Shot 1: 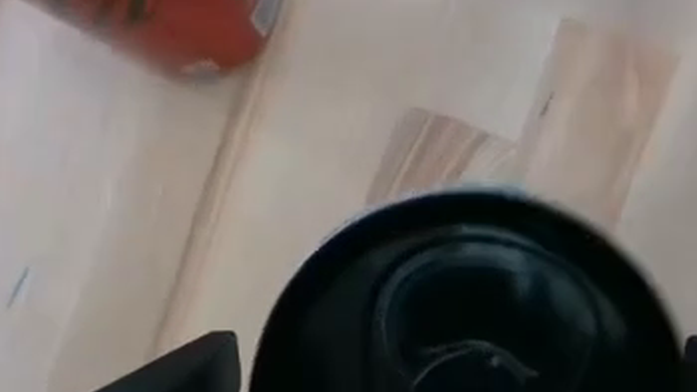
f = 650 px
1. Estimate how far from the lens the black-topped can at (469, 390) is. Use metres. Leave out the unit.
0.095
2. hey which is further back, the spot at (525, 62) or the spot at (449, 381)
spot at (525, 62)
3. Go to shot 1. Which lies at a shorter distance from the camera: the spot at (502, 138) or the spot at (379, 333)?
spot at (379, 333)
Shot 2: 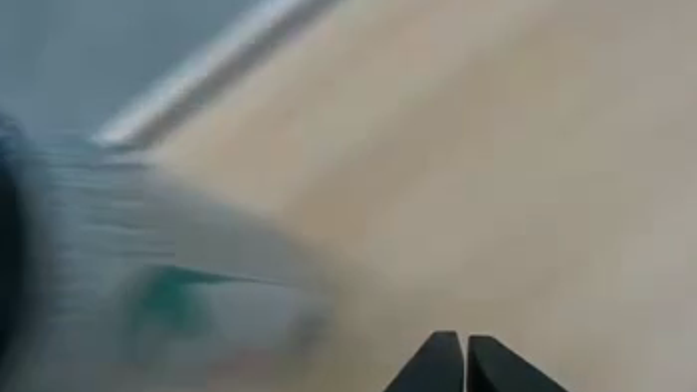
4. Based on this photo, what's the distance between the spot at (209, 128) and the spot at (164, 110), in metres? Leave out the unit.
0.028
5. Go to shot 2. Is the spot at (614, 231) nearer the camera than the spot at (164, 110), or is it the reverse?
spot at (614, 231)
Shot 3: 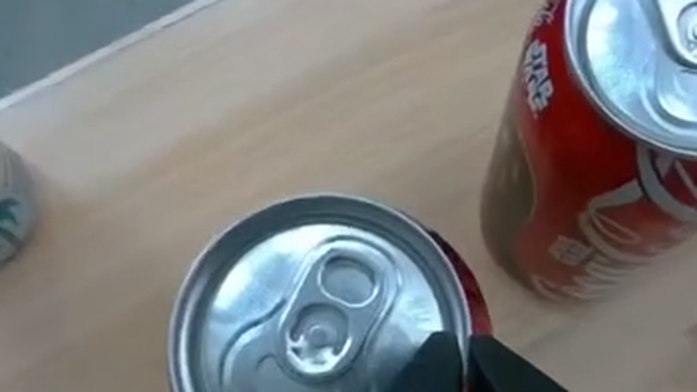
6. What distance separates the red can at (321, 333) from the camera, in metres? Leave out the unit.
0.113
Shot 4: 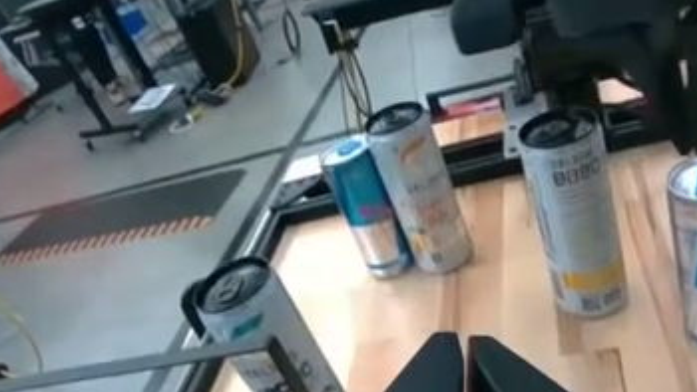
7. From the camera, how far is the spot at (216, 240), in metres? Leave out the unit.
2.785
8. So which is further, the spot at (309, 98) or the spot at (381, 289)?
spot at (309, 98)
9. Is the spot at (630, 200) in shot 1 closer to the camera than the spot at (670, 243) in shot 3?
No
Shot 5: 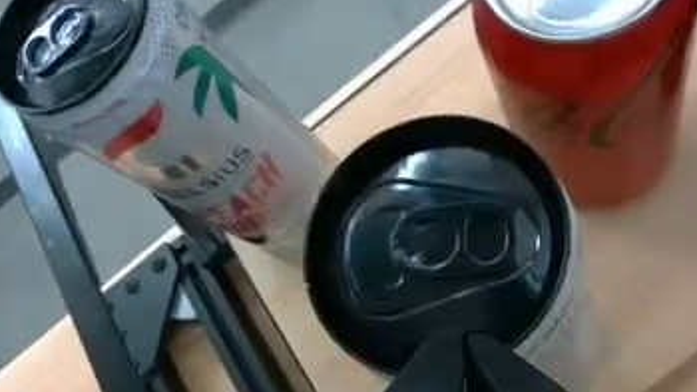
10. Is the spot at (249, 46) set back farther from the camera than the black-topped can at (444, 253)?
Yes
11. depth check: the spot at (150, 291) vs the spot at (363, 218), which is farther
spot at (150, 291)
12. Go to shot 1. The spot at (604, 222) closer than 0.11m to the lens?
No
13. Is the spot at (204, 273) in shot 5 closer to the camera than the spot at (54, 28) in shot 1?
No
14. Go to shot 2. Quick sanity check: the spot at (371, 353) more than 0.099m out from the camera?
Yes
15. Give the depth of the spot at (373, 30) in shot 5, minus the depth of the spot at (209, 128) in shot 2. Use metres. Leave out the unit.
1.227
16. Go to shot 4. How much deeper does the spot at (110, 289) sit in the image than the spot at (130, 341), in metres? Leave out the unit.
0.409
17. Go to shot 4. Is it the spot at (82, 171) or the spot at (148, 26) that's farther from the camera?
spot at (148, 26)
